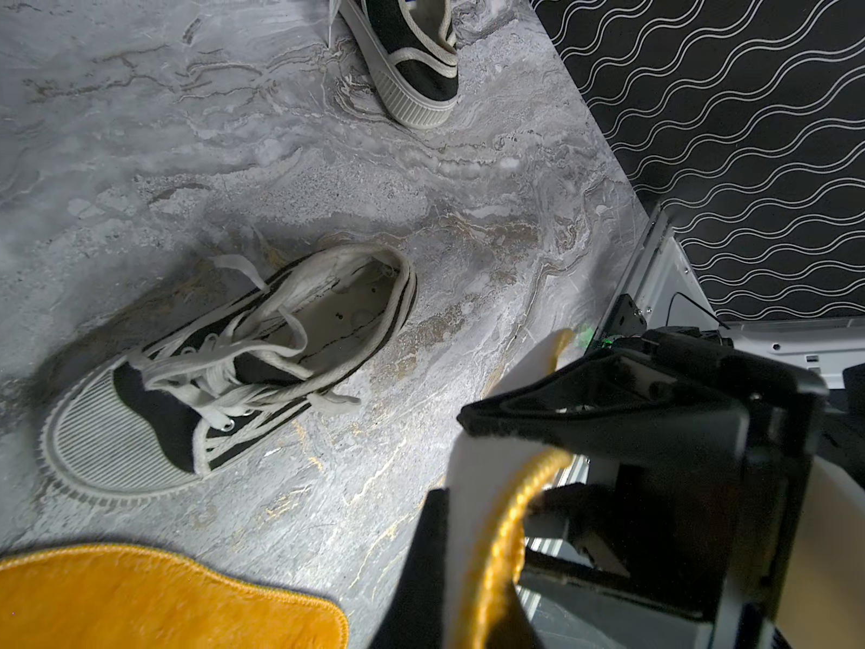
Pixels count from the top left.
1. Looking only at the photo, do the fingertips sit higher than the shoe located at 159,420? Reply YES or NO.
NO.
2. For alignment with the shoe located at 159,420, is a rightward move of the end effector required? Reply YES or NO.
NO
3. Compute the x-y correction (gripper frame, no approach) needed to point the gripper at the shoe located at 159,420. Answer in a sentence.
It's 0.174 m left and 0.062 m down in the gripper's frame.
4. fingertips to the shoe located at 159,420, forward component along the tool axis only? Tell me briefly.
0.098 m ahead.
